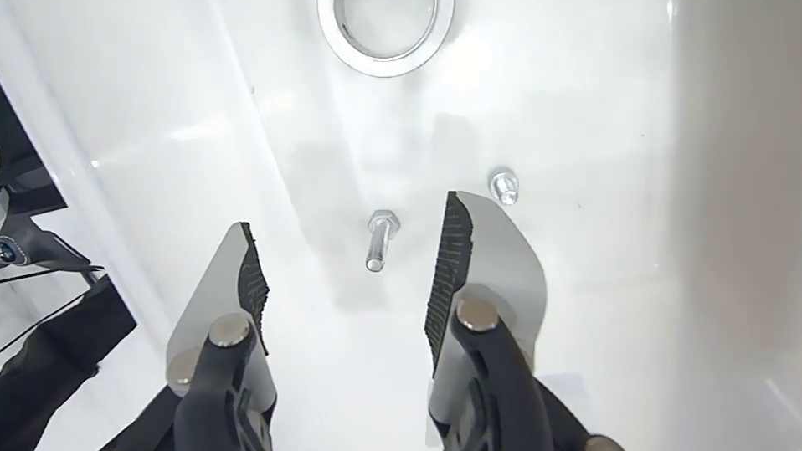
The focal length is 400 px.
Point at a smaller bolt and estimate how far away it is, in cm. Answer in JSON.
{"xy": [503, 186], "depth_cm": 17.1}
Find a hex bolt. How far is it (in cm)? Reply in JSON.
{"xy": [377, 239], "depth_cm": 18.7}
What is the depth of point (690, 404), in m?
0.13
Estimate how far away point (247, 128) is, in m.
0.19
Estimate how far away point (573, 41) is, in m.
0.14
